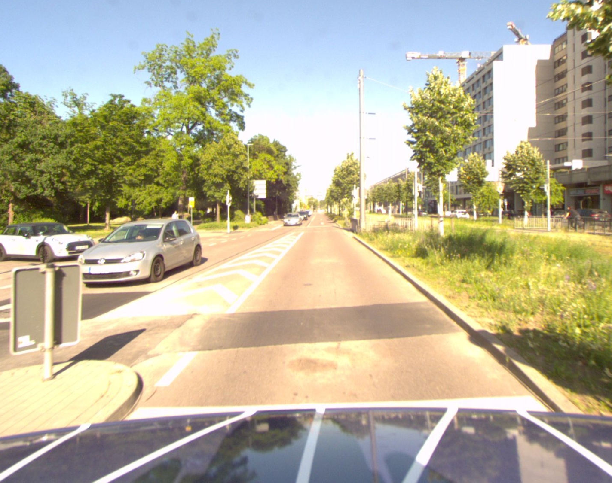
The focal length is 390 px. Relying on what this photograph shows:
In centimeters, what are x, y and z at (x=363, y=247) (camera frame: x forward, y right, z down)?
(1618, 243, 25)

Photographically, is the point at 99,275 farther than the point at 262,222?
No

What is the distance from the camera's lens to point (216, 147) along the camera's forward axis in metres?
37.2

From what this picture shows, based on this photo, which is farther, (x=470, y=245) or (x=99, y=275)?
(x=470, y=245)

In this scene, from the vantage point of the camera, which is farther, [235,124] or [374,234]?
[235,124]

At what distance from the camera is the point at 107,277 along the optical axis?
8.56m

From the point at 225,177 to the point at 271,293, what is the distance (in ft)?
102

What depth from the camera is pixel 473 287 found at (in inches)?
284

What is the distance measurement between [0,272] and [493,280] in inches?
571

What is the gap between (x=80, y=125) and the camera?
103 feet

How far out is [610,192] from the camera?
4587cm

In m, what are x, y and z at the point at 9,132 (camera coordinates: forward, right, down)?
(28.49, -21.24, -7.86)

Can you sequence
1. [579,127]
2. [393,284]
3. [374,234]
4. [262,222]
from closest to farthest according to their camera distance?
1. [393,284]
2. [374,234]
3. [262,222]
4. [579,127]

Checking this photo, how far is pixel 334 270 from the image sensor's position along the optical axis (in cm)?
1049

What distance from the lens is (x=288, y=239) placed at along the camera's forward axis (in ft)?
73.8

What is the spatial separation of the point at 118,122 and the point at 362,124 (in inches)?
849

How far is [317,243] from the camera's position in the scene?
18834 millimetres

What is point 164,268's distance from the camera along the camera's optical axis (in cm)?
964

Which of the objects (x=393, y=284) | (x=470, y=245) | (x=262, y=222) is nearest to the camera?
(x=393, y=284)

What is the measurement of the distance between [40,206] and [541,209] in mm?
66833

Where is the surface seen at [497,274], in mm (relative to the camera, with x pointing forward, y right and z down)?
(8232, 4100, 701)

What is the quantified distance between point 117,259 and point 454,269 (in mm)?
7457

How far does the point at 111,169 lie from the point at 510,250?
29.8 metres
